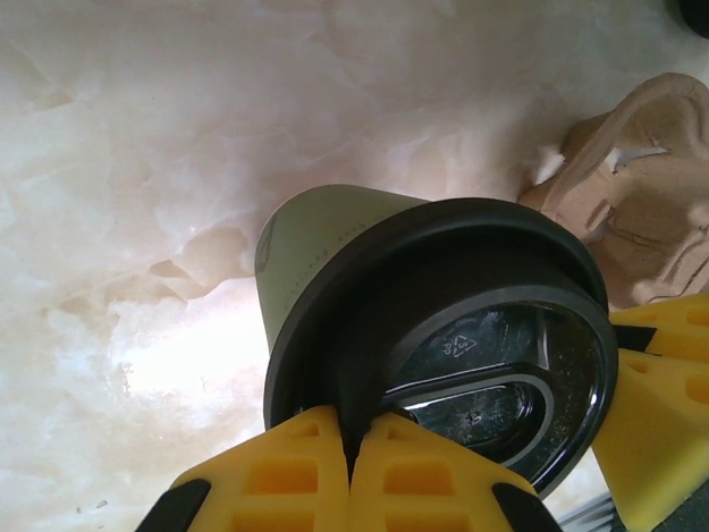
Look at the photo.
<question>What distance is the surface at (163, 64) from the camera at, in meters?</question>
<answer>0.150 meters</answer>
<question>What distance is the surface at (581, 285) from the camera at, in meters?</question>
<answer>0.097 meters</answer>
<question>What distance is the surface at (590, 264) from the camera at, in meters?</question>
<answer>0.095 meters</answer>
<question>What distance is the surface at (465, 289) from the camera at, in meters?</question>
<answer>0.079 meters</answer>
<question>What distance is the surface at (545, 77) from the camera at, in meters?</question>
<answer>0.200 meters</answer>
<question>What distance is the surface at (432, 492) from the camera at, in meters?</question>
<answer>0.070 meters</answer>
